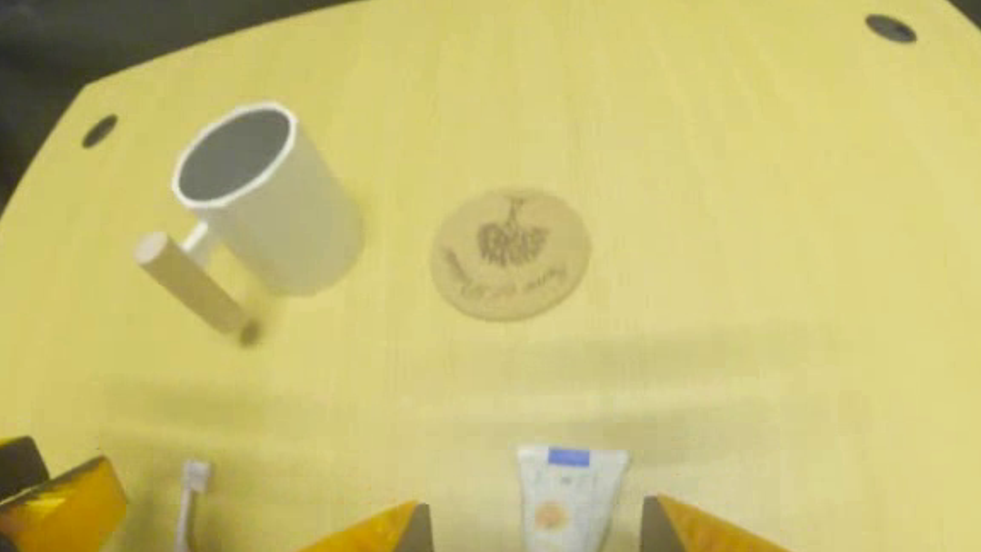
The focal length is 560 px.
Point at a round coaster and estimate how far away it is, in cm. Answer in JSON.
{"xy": [508, 256], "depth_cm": 32.3}
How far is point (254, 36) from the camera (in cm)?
55.7
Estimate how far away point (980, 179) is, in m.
0.291
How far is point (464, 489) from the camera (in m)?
0.255
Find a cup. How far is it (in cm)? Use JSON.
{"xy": [258, 188], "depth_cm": 24.4}
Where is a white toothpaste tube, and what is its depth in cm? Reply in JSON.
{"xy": [569, 477], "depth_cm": 24.3}
